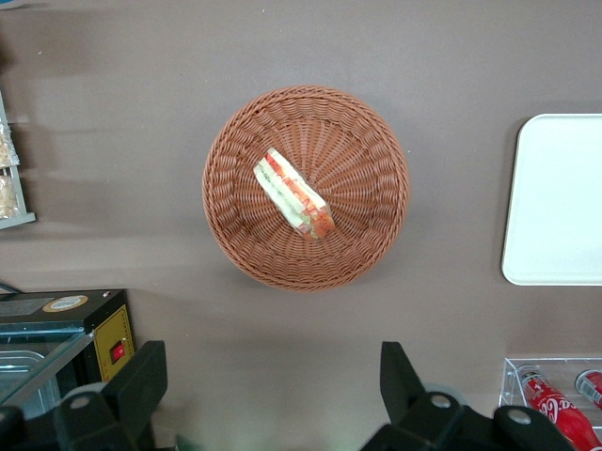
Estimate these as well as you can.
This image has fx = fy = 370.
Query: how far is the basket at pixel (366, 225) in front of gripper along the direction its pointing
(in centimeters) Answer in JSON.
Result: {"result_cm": 40.1}
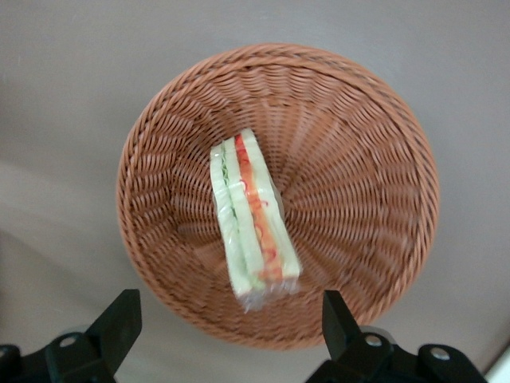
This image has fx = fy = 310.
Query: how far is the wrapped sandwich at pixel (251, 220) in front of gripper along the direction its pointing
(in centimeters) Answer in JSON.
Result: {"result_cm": 7.6}
